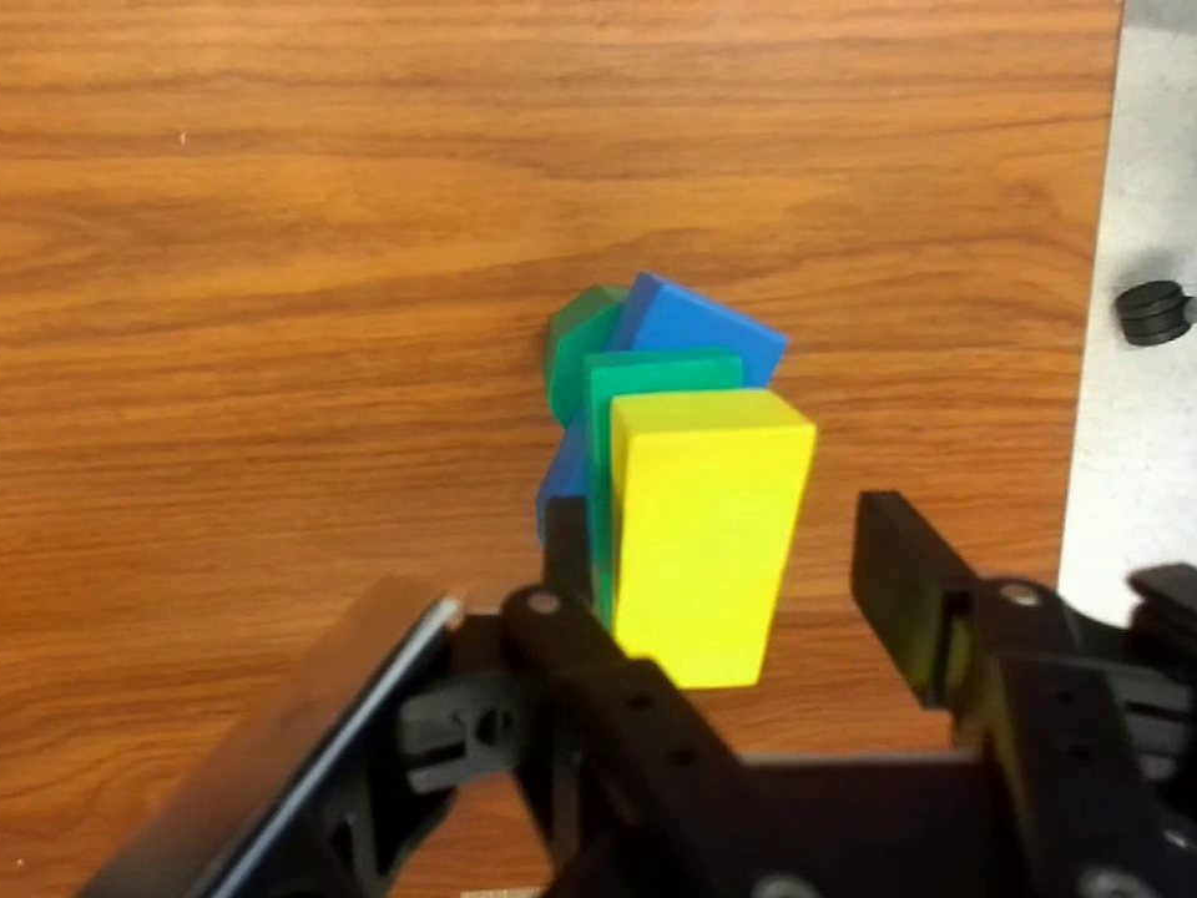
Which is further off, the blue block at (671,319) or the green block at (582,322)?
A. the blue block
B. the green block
B.
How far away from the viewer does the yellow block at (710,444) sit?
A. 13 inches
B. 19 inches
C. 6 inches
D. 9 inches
C.
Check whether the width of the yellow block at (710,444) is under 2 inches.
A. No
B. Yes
B.
